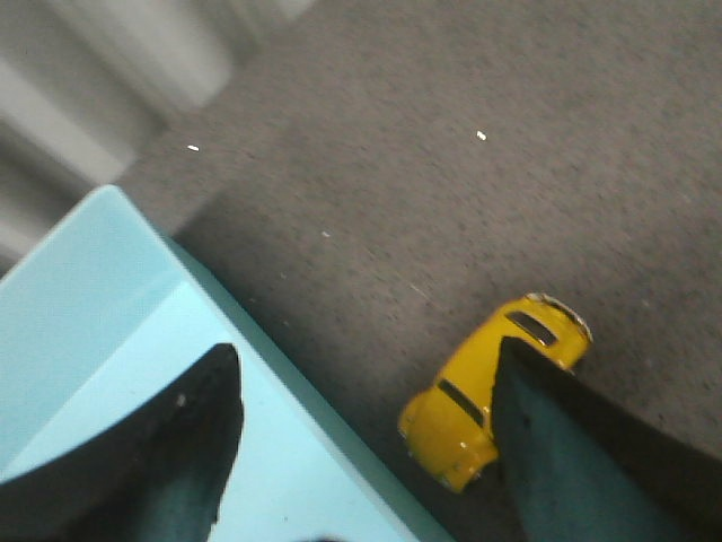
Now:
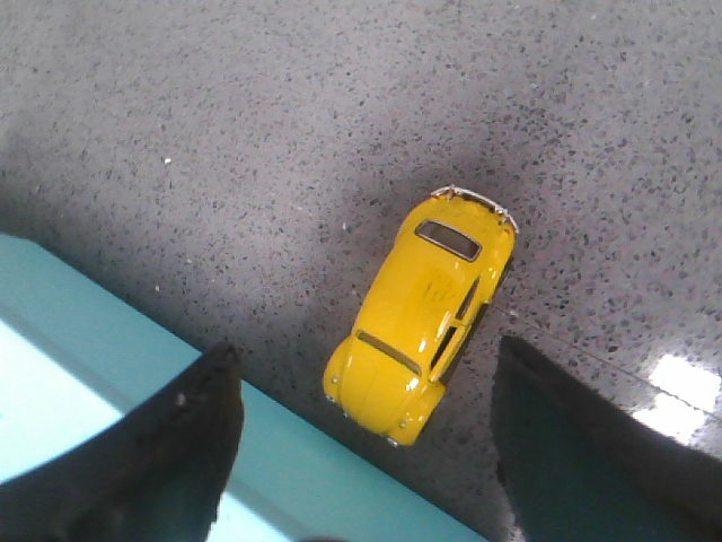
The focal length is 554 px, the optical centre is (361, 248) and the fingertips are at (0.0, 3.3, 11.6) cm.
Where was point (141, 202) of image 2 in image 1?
[296, 259]
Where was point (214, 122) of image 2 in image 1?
[368, 215]
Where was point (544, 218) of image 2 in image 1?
[616, 338]
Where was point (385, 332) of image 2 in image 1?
[463, 385]
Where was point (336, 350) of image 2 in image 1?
[416, 397]
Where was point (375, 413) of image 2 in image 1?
[436, 454]
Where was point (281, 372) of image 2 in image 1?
[364, 410]
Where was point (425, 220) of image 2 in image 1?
[516, 310]
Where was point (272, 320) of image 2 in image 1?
[368, 367]
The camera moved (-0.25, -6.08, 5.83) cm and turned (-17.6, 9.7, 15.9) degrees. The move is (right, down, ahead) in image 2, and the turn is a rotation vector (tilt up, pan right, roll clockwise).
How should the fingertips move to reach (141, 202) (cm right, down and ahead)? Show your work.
Same point in image 1: (296, 259)
Lens distortion: small
With the camera's turn undone = (296, 259) rotated by (17.6, -9.7, -15.9) degrees = (175, 116)
Disparity in y = 116 - 202 = -86 px
Pixels from centre = 116 - 248 = -132 px
Depth = (focal length * move down - pixels from centre * move ahead) / disparity = (554 * (-6.08) - (-132) * 5.83) / (-86) = (-3368.32 - (-769.56)) / (-86) = -2598.76 / (-86) = 30.2 cm
Right of the camera = (x - centre x) * depth / focal length = (141 - 361) * 30.2 / 554 = -12.0 cm
Down from the camera = (y - centre y) * depth / focal length = (202 - 248) * 30.2 / 554 = -2.5 cm
From the fingertips = (right, down, depth) - fingertips = (-12.0, -2.5, 30.2) - (0.0, 3.3, 11.6) = (-12.0, -5.8, 18.6) cm
If I closed now, would that point be between the fingertips? no
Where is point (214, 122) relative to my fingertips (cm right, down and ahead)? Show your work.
Same point in image 1: (368, 215)
Lens distortion: small
With the camera's turn undone = (368, 215) rotated by (17.6, -9.7, -15.9) degrees = (236, 48)
Disparity in y = 48 - 122 = -74 px
Pixels from centre = 48 - 248 = -200 px
Depth = (focal length * move down - pixels from centre * move ahead) / disparity = (554 * (-6.08) - (-200) * 5.83) / (-74) = (-3368.32 - (-1166)) / (-74) = -2202.32 / (-74) = 29.8 cm
Right of the camera = (x - centre x) * depth / focal length = (214 - 361) * 29.8 / 554 = -7.9 cm
Down from the camera = (y - centre y) * depth / focal length = (122 - 248) * 29.8 / 554 = -6.8 cm
From the fingertips = (right, down, depth) - fingertips = (-7.9, -6.8, 29.8) - (0.0, 3.3, 11.6) = (-7.9, -10.1, 18.2) cm
If I closed now, would that point be between the fingertips? no
